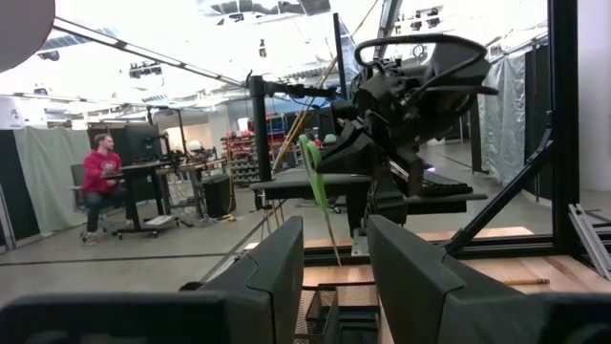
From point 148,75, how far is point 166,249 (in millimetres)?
3110

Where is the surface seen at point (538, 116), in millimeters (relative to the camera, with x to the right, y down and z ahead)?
(2472, -632, 3276)

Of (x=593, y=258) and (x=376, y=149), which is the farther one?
(x=593, y=258)

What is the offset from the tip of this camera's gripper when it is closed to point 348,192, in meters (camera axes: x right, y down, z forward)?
(0.124, 0.038, 0.907)

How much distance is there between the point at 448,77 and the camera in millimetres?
346

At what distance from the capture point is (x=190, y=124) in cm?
521.4

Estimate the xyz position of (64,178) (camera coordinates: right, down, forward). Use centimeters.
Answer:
(-366.9, 4.5, 460.4)

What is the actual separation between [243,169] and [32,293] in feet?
9.836

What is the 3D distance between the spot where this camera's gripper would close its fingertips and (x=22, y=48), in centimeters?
32.6

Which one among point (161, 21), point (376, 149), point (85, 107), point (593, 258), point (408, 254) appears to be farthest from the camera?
point (85, 107)

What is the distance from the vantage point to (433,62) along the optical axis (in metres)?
0.360

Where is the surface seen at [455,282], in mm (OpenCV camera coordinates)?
(29, 21, 61)

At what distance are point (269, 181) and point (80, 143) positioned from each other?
508.7cm

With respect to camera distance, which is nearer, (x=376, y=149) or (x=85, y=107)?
(x=376, y=149)

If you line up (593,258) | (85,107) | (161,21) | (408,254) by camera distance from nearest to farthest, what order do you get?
(408,254) < (593,258) < (161,21) < (85,107)

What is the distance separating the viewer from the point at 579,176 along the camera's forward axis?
602mm

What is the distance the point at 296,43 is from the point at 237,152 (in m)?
1.949

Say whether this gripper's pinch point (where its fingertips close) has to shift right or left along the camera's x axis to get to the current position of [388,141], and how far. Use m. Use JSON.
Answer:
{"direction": "right", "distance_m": 0.089}

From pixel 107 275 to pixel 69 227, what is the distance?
2395mm

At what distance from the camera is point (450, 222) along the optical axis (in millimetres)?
1034

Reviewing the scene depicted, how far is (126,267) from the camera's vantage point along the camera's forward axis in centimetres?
312.5

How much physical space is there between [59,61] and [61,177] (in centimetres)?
172.7

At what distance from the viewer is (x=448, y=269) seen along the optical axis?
66 mm

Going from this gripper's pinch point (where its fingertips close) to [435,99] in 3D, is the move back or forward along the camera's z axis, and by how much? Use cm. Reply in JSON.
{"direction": "forward", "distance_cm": 26.3}

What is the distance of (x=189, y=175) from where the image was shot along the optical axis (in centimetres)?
489.1

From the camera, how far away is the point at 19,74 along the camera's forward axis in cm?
431.9
